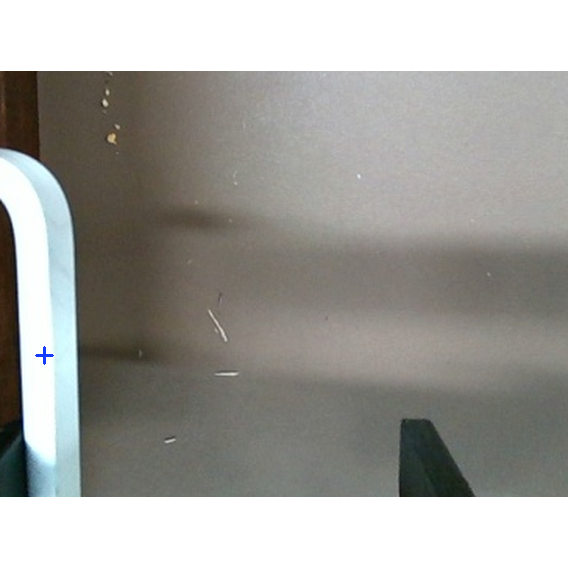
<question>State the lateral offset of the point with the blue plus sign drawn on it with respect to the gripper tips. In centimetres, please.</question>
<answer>Left 3.8 centimetres.</answer>
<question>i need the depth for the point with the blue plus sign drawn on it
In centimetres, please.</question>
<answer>13.4 centimetres.</answer>
